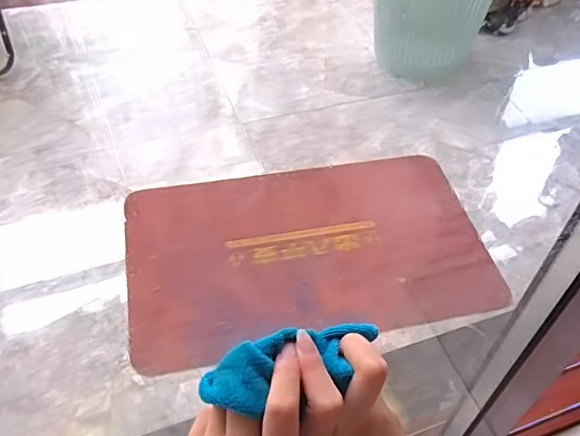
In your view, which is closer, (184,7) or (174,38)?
(174,38)

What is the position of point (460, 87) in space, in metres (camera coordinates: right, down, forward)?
(0.535, -0.403, 1.684)

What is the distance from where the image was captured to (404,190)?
1.311m

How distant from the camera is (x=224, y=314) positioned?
3.597 feet

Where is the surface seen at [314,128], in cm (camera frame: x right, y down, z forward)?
(7.1, -24.0, 148.2)

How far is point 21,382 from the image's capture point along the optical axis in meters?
0.983

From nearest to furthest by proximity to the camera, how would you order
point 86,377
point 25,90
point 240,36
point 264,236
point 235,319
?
point 86,377 → point 235,319 → point 264,236 → point 25,90 → point 240,36

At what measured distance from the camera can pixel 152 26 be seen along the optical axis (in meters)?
1.801

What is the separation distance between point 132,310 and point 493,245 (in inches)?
32.25

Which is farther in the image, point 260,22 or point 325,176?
point 260,22

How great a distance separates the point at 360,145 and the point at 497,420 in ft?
2.601

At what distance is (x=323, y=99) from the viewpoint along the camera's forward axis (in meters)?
1.599

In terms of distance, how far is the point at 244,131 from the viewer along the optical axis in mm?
1495

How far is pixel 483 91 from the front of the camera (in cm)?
165.2

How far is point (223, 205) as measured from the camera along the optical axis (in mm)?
1253

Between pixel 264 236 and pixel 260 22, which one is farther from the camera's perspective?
pixel 260 22

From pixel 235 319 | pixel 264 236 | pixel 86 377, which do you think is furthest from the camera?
pixel 264 236

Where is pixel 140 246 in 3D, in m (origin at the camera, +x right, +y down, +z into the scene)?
(-0.321, 0.065, 1.187)

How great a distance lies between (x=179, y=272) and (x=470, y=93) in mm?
1067

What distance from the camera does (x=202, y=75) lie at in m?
1.621

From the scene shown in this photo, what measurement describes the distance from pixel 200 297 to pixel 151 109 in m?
0.638

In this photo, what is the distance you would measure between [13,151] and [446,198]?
3.565ft

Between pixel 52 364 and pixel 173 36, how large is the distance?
3.640ft
